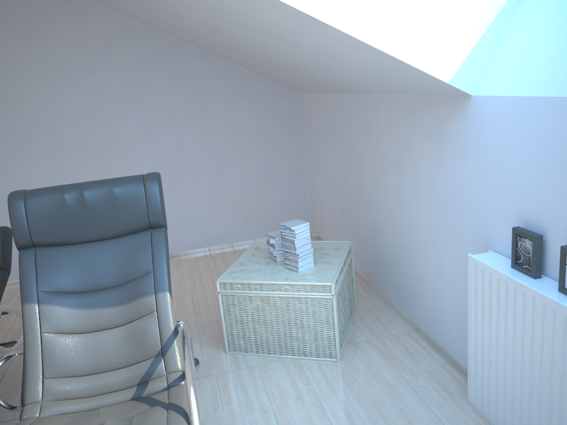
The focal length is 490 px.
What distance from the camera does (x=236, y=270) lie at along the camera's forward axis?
316 centimetres

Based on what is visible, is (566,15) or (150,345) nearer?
(566,15)

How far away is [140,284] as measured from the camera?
2394 mm

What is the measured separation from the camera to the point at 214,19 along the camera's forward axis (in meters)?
2.91

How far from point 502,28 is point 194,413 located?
6.81 feet

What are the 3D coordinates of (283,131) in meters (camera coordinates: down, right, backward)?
(-0.83, 0.00, -5.04)

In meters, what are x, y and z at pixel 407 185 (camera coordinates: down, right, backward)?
(-0.17, 0.77, -3.02)

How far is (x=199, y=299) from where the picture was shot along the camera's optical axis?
4.00 m

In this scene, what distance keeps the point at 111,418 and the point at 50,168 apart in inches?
129

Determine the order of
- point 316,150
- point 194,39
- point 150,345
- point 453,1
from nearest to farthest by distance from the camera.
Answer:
point 453,1 → point 150,345 → point 194,39 → point 316,150

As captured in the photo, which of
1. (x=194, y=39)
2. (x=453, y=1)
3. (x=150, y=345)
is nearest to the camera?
(x=453, y=1)

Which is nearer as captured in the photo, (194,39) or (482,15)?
(482,15)

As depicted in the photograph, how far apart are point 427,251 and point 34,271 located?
212cm

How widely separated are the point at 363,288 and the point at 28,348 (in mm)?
2461

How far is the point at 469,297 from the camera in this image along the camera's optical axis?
7.59 ft

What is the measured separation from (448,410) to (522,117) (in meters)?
1.45

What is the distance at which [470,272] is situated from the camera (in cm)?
228

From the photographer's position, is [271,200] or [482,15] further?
[271,200]

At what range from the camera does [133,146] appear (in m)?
4.72

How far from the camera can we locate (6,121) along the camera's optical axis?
4.41m

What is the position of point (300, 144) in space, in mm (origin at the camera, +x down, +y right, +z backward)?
(-707, 182, -5116)

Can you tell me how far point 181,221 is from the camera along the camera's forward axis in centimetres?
500

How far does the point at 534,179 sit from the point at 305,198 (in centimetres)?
340
